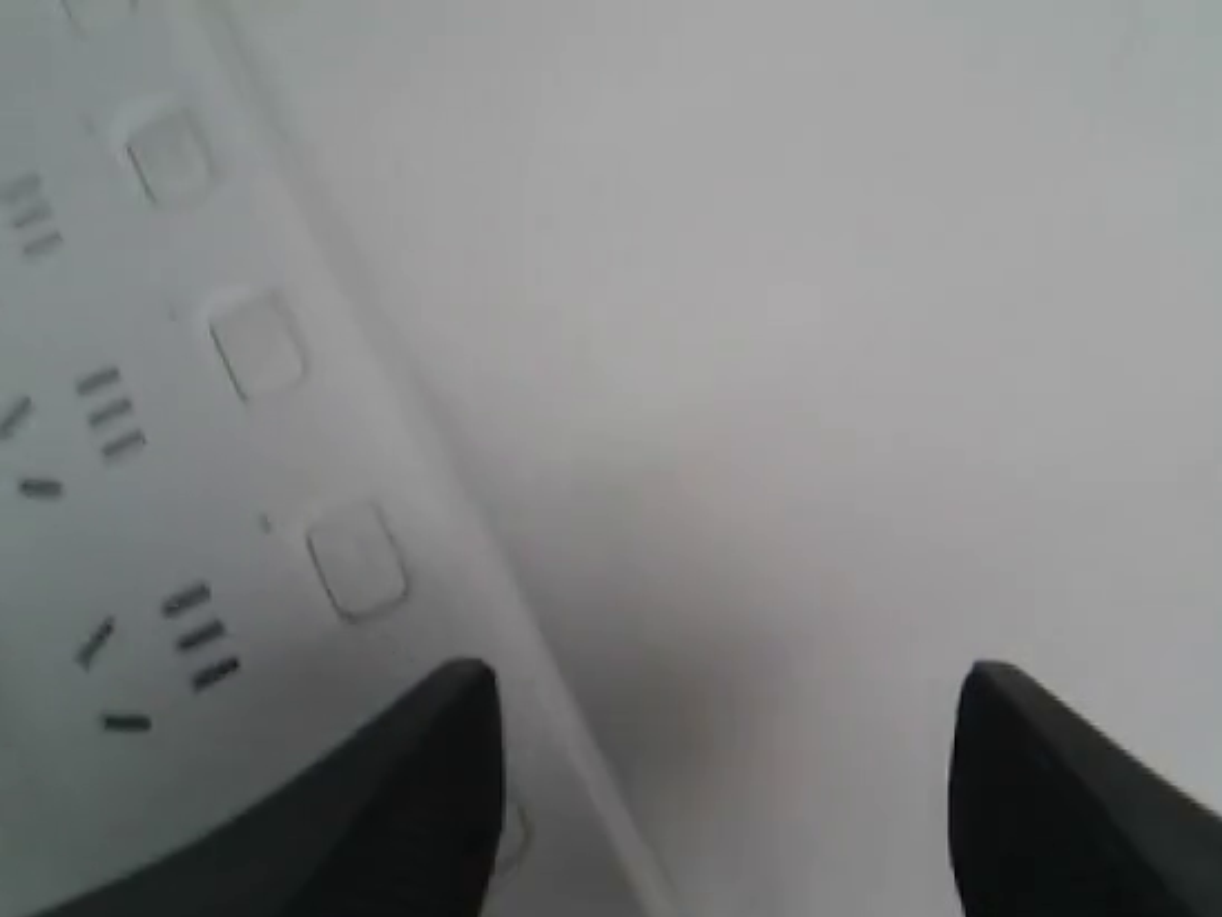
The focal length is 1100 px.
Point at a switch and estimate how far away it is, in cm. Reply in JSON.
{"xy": [360, 561], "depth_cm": 16.4}
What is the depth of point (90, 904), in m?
0.069
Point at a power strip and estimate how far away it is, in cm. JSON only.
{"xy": [157, 514], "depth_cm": 16.7}
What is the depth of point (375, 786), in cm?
8.7
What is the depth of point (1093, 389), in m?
0.192
